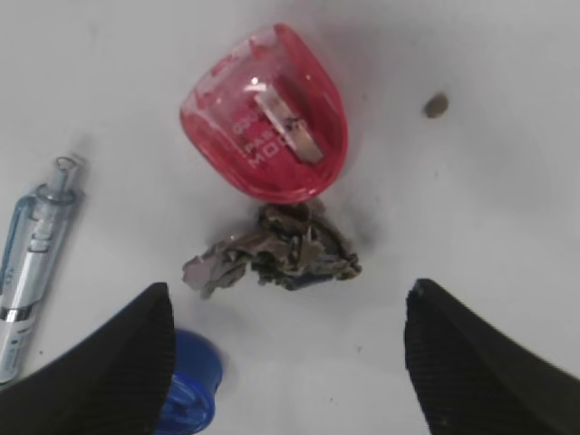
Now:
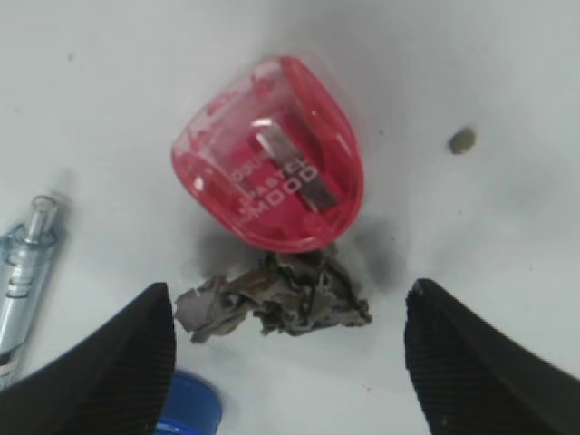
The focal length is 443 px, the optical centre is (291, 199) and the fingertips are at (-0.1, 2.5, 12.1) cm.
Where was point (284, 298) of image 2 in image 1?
[274, 247]
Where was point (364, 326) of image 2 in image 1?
[354, 278]
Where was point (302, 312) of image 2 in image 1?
[292, 259]
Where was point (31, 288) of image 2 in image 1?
[50, 244]
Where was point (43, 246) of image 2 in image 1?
[62, 204]
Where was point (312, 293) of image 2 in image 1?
[300, 241]
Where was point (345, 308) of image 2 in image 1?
[336, 260]
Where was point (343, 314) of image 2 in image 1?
[333, 264]
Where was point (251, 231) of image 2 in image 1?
[249, 182]
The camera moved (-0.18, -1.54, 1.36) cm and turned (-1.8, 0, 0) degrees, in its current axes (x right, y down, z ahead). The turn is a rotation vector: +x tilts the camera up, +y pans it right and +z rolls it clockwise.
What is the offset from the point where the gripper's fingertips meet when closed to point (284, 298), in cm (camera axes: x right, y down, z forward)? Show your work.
Match in image 1: (274, 247)
Lens distortion: small
Corrected for the turn = (274, 247) rotated by (1.8, 0, 0) degrees = (274, 233)
Disparity in y = 233 - 298 = -65 px
Pixels from centre = 233 - 199 = 34 px
Depth = (focal length × move down - pixels from centre × move ahead) / disparity = (443 × (-1.54) - 34 × 1.36) / (-65) = (-682.22 - 46.24) / (-65) = -728.46 / (-65) = 11.2 cm
Right of the camera = (x - centre x) × depth / focal length = (284 - 291) × 11.2 / 443 = -0.2 cm
Down from the camera = (y - centre y) × depth / focal length = (298 - 199) × 11.2 / 443 = 2.5 cm
From the fingertips = (right, down, depth) - fingertips = (-0.2, 2.5, 11.2) - (-0.1, 2.5, 12.1) = (-0.1, 0.0, -0.9) cm
Is that point where the fingertips would close? yes
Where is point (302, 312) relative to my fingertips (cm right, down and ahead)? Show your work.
Match in image 1: (292, 259)
Lens distortion: small
Corrected for the turn = (292, 259) rotated by (1.8, 0, 0) degrees = (292, 245)
Disparity in y = 245 - 312 = -67 px
Pixels from centre = 245 - 199 = 46 px
Depth = (focal length × move down - pixels from centre × move ahead) / disparity = (443 × (-1.54) - 46 × 1.36) / (-67) = (-682.22 - 62.56) / (-67) = -744.78 / (-67) = 11.1 cm
Right of the camera = (x - centre x) × depth / focal length = (302 - 291) × 11.1 / 443 = 0.3 cm
Down from the camera = (y - centre y) × depth / focal length = (312 - 199) × 11.1 / 443 = 2.8 cm
From the fingertips = (right, down, depth) - fingertips = (0.3, 2.8, 11.1) - (-0.1, 2.5, 12.1) = (0.4, 0.3, -1.0) cm
Is that point where the fingertips would close? yes
